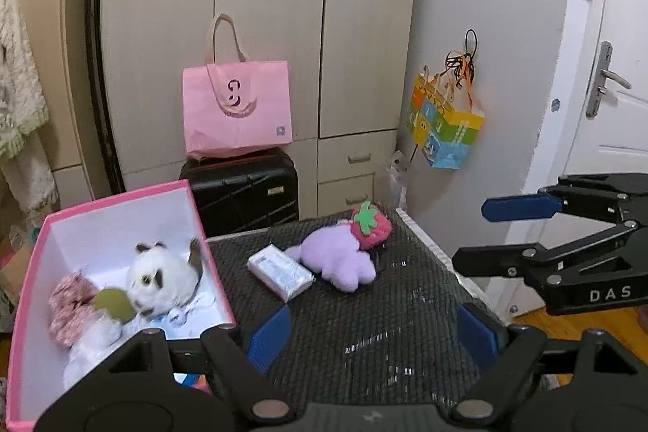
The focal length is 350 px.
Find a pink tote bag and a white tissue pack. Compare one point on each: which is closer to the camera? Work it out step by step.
Pink tote bag: pixel (238, 110), depth ≈ 89.8 cm
White tissue pack: pixel (280, 273), depth ≈ 40.1 cm
Comparison: 40.1 < 89.8
Closer: white tissue pack
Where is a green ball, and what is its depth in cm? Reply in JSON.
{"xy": [114, 305], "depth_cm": 29.2}
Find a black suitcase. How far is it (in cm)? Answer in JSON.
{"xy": [243, 196], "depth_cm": 93.7}
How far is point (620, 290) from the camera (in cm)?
12.1
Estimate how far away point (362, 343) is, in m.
0.358
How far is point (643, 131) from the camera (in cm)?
91.3
